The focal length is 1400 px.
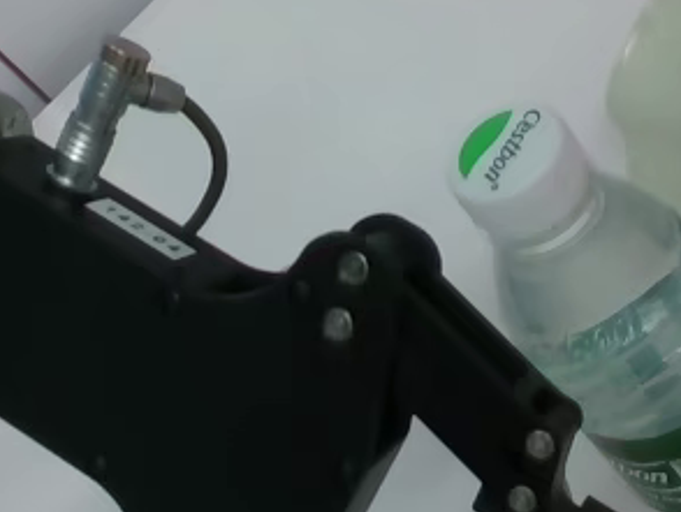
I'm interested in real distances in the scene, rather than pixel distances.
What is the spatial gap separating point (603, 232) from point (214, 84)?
0.429 meters

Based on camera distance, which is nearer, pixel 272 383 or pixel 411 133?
pixel 272 383

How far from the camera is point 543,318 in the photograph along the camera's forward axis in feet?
1.220

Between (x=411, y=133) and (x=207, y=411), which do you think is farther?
(x=411, y=133)

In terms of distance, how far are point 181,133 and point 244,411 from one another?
1.684 ft

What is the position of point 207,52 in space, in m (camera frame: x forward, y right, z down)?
(0.774, -0.073, -0.112)

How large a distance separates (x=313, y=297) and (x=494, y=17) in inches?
17.81

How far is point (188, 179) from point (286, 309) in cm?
48.8

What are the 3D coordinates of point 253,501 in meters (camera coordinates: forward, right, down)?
(0.247, -0.015, 0.044)

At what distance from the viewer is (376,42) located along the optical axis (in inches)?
27.55

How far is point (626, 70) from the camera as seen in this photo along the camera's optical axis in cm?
52.5

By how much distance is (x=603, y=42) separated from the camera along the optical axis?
61.3 centimetres

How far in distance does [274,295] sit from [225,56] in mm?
541

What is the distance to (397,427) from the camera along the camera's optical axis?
243 mm

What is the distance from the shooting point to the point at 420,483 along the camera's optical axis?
52.7cm

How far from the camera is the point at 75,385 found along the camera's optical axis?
25.9 centimetres

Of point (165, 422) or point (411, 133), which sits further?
point (411, 133)

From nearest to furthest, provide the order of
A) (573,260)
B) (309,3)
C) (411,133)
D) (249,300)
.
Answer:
(249,300) → (573,260) → (411,133) → (309,3)

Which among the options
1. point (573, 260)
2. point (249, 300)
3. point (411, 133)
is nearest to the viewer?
point (249, 300)

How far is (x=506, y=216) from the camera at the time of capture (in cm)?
34.1

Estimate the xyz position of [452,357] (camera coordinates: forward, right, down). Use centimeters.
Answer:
(23.3, 1.9, 1.7)

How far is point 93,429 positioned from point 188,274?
0.037 meters

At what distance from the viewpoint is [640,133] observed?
1.686 feet
